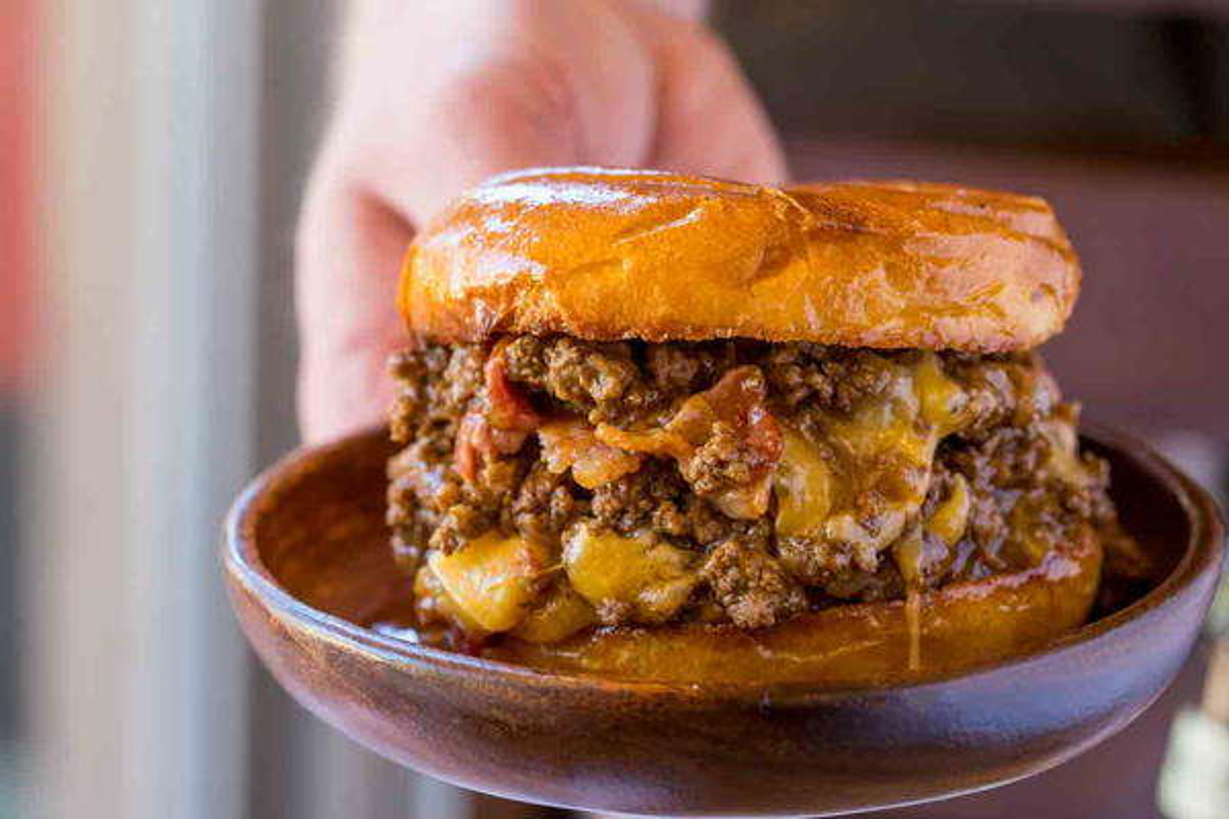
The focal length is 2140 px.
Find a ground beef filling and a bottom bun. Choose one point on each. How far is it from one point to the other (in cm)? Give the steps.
Ground beef filling: at (722, 478), depth ≈ 34.4 cm
Bottom bun: at (849, 635), depth ≈ 34.8 cm
Gap across the image ≈ 3.3 cm
Depth gap = 34.8 − 34.4 = 0.4 cm
Distance = √(gap across the image² + depth gap²) = √(3.3² + 0.4²) = 3.3 cm
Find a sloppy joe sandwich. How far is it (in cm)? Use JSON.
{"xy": [740, 426], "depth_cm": 34.8}
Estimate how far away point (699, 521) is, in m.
0.353
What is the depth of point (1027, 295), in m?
0.358
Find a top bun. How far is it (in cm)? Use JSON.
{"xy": [738, 261], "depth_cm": 33.7}
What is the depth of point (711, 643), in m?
0.347
